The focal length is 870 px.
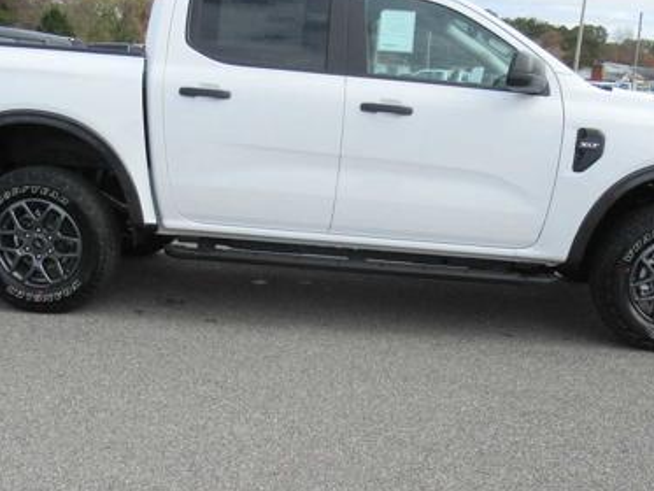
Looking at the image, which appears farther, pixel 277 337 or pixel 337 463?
pixel 277 337

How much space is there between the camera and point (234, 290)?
20.7 feet

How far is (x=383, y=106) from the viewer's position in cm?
501

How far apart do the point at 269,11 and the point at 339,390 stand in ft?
7.55

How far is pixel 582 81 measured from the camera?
16.8ft

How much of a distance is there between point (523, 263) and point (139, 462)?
2.79 meters

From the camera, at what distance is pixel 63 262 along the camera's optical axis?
543 centimetres

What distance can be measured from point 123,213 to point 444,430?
9.18 ft

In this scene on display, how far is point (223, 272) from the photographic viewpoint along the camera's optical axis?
22.3 feet

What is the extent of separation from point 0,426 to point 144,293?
236 centimetres

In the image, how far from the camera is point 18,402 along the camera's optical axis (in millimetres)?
4081

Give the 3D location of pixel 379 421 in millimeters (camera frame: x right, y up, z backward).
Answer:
(248, -829, -4020)

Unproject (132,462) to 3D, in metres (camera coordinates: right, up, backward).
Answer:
(-0.80, -0.89, -3.50)

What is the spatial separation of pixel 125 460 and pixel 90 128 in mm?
2369

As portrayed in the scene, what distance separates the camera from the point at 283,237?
17.4 feet

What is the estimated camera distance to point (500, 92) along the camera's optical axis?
16.5 feet

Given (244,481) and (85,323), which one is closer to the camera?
(244,481)

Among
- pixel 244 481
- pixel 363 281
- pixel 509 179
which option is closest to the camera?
pixel 244 481

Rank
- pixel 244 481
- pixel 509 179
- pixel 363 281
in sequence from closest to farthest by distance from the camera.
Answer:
1. pixel 244 481
2. pixel 509 179
3. pixel 363 281

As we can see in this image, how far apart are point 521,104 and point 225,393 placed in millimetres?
2355

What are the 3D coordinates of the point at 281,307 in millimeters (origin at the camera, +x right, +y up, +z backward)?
(-312, -427, -5902)

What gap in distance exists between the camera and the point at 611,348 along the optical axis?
532 cm

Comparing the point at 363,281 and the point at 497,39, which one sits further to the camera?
the point at 363,281
